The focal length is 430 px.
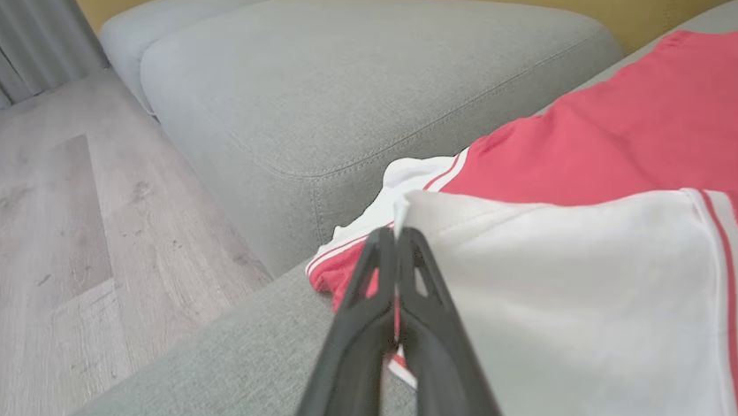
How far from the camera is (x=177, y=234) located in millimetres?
1040

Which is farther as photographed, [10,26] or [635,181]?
[10,26]

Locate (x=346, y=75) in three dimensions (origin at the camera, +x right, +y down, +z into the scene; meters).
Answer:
(-0.028, -0.168, 0.550)

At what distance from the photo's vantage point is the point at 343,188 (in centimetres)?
43.0

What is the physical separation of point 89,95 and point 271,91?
2.31m

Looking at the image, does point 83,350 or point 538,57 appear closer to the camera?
point 538,57

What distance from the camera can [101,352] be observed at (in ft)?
2.58

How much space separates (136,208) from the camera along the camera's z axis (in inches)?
46.85

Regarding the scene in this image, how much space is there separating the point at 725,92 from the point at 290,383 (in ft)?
1.09

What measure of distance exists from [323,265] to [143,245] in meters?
0.94

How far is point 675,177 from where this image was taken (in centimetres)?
22.1

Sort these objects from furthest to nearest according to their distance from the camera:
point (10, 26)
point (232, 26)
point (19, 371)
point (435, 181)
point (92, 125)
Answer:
point (10, 26) > point (92, 125) > point (232, 26) > point (19, 371) > point (435, 181)

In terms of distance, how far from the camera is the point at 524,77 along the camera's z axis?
20.02 inches

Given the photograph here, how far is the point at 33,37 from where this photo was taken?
8.696ft

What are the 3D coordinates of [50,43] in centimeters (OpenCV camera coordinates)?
(-196.7, -101.6, 270.7)

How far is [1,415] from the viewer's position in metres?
0.72

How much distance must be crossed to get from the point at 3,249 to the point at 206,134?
936mm

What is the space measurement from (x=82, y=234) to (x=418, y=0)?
3.326ft

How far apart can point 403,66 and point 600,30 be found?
29.5 centimetres

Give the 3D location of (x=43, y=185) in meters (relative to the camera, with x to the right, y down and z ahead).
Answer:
(-1.092, -0.076, 1.482)

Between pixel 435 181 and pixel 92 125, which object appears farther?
pixel 92 125

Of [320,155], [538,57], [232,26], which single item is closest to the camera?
[320,155]

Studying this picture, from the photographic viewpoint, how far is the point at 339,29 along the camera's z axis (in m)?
0.72
